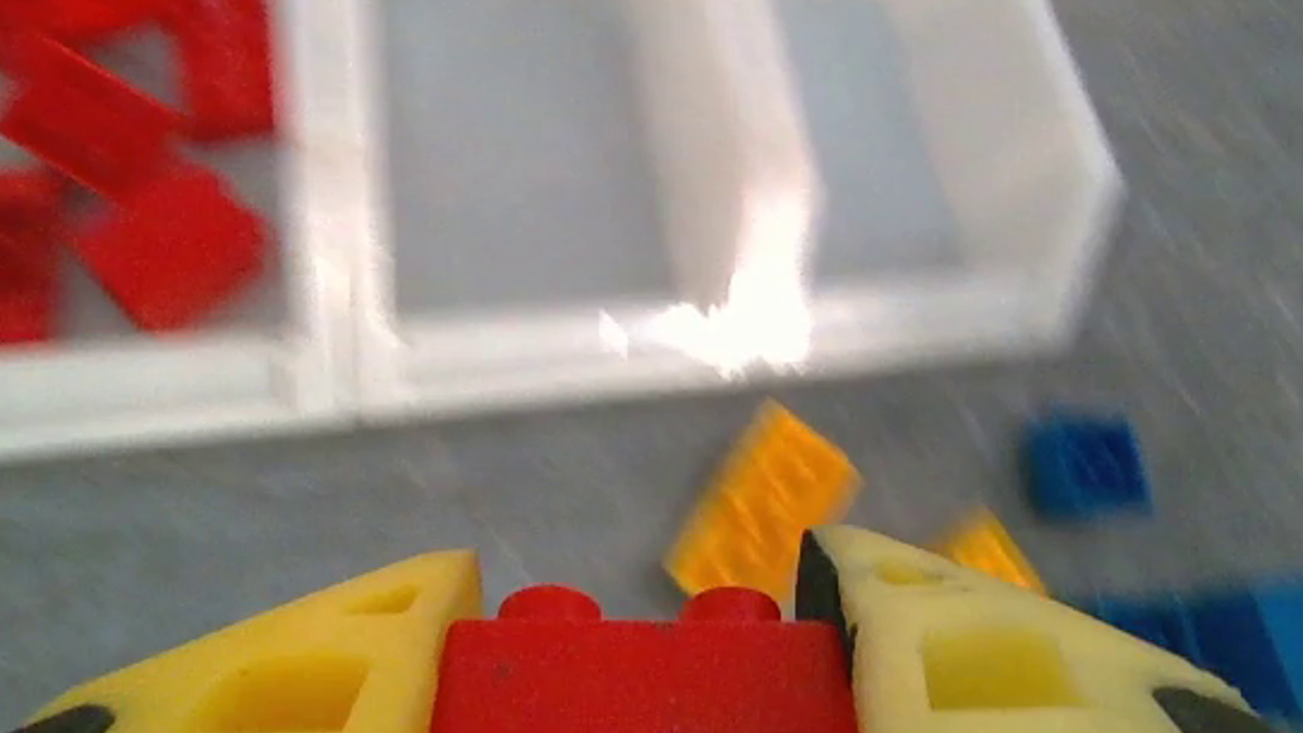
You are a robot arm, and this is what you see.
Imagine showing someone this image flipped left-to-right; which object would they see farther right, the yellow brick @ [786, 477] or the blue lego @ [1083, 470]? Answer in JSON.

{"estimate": "the yellow brick"}

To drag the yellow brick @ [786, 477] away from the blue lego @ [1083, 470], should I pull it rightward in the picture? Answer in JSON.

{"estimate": "no"}

